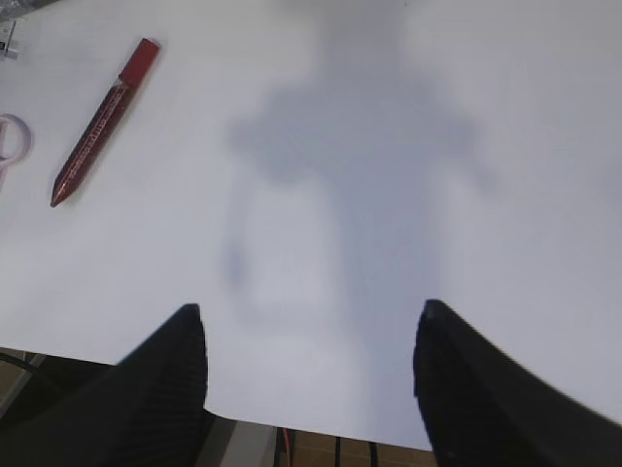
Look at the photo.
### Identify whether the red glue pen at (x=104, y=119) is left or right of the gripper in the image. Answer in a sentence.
To bring the tool in line with the red glue pen at (x=104, y=119), nudge it left.

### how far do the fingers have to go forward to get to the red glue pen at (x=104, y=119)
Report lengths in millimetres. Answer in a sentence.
The along-axis distance from the fingertips to the red glue pen at (x=104, y=119) works out to 224 mm.

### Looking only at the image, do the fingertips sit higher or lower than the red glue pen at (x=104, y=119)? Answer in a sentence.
In the image, the fingertips appear lower than the red glue pen at (x=104, y=119).

